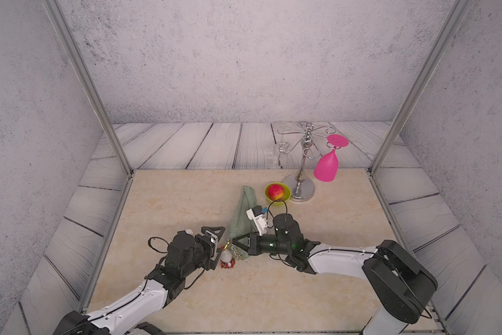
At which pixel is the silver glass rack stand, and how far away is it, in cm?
(300, 187), 114.8 cm
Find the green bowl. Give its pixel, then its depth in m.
(277, 194), 1.068 m
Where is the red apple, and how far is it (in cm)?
(276, 192), 106.5 cm
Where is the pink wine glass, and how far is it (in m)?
(325, 169), 0.992 m
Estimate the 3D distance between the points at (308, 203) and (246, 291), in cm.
46.3
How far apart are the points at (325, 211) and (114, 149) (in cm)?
95.4
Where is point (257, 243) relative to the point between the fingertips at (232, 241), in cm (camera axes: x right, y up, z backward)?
7.7, 0.9, 7.1
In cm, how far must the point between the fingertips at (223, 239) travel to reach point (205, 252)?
11.0
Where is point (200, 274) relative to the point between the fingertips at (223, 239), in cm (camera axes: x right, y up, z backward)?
-5.9, -8.0, 10.4
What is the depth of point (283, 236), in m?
0.707
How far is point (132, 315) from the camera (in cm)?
50.3
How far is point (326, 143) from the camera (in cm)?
90.7
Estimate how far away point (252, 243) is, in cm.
78.4
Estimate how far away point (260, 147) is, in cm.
117.6
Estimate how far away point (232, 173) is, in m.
1.238
